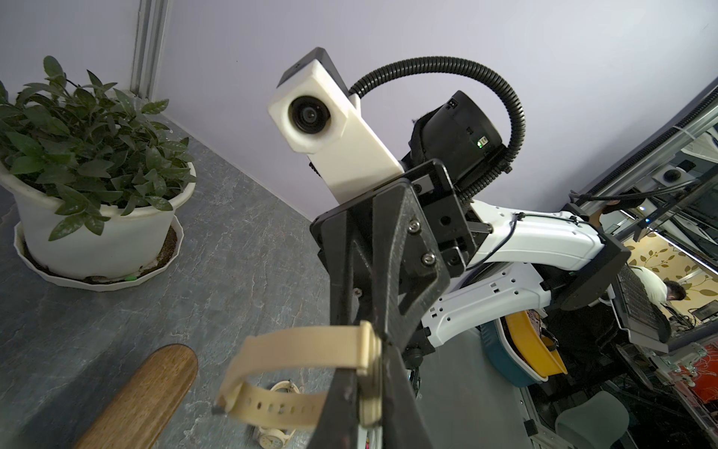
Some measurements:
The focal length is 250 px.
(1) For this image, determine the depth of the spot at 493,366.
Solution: The estimated depth of the spot at 493,366 from the camera is 28.6 in.
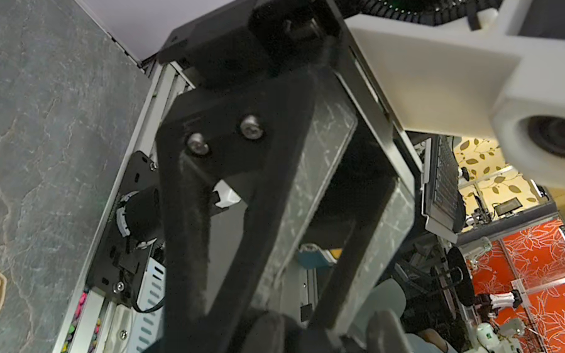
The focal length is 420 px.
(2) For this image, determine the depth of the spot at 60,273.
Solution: The estimated depth of the spot at 60,273 from the camera is 19.6 in.
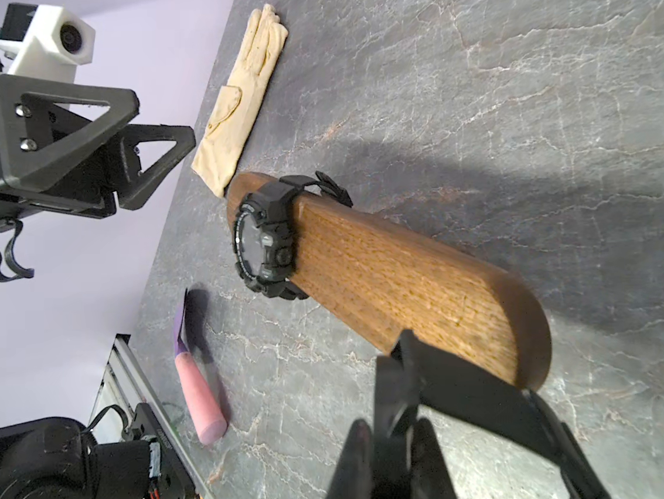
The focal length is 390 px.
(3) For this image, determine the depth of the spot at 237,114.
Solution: The estimated depth of the spot at 237,114 from the camera is 21.9 in.
